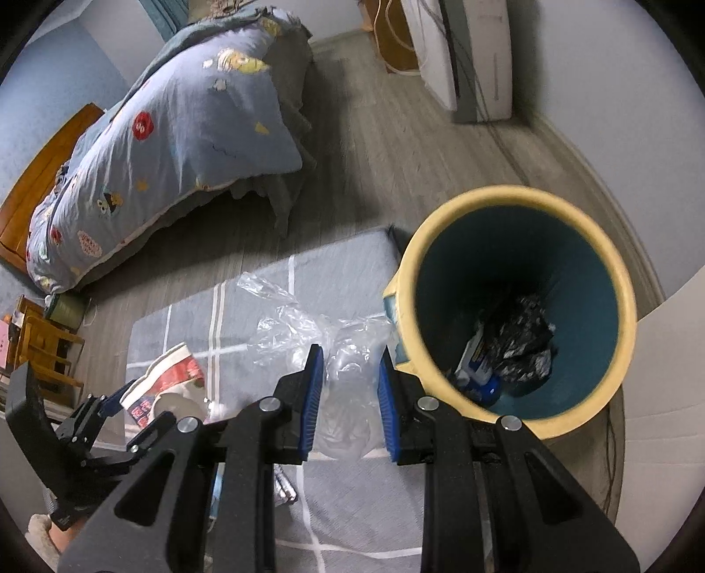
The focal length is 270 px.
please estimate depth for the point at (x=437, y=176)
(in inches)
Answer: About 25.4 inches from the camera.
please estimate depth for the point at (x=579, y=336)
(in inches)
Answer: About 9.8 inches from the camera.
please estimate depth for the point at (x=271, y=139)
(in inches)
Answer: About 19.4 inches from the camera.
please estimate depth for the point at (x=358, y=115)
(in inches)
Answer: About 35.6 inches from the camera.
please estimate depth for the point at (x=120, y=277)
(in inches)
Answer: About 39.1 inches from the camera.
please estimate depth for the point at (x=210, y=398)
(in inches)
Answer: About 11.8 inches from the camera.
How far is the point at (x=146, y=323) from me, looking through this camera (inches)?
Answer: Depth: 15.9 inches.
